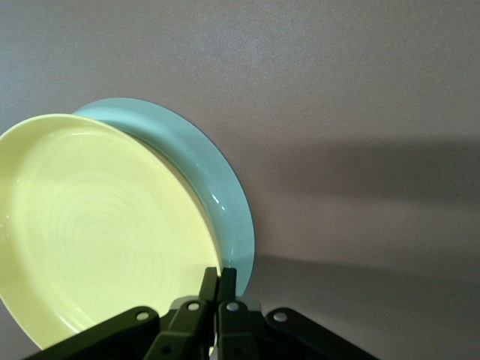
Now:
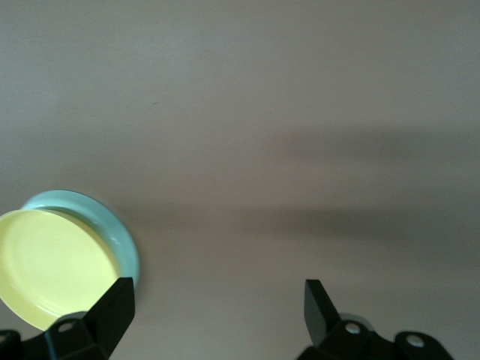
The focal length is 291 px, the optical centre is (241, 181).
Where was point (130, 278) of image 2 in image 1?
on the gripper
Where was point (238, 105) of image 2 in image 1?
out of view
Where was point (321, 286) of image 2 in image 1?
on the gripper
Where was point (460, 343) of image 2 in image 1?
out of view
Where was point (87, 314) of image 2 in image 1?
on the gripper
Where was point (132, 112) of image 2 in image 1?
out of view
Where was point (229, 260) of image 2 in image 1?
out of view
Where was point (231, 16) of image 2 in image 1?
out of view
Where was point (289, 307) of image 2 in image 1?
out of view
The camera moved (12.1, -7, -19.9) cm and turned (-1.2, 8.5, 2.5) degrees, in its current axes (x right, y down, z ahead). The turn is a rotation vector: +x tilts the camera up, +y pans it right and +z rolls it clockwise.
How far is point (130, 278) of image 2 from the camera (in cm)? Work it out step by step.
Match in image 1: it moves with the camera, so can't triangulate
Estimated depth ~ 14.7 cm
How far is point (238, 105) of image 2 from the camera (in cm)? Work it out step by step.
Match in image 1: out of view, so can't triangulate
Estimated depth ~ 30.2 cm
